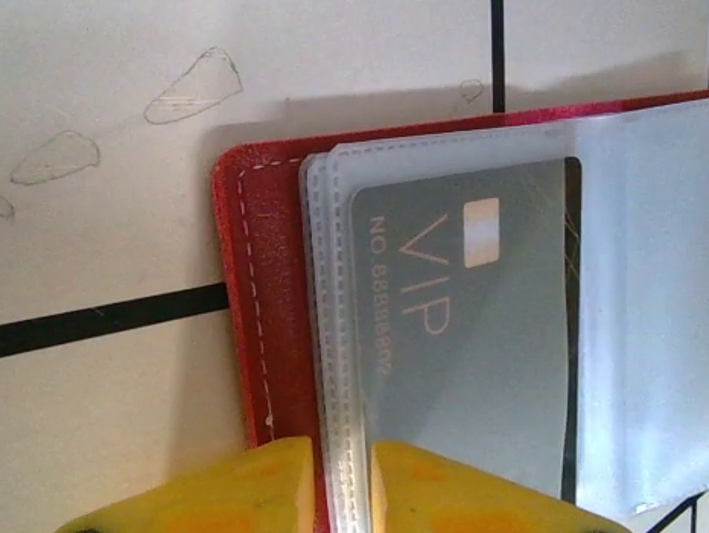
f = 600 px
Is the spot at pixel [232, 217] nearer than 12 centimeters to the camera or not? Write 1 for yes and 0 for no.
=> 1
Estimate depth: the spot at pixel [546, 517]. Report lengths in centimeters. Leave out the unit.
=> 6.9
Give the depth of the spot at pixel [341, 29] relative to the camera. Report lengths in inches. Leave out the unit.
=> 3.7
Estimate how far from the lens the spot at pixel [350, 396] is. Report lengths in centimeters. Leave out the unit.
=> 9.1
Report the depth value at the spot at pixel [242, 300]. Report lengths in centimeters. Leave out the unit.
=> 8.4
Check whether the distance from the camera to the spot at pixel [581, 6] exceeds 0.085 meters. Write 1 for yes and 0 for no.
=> 1
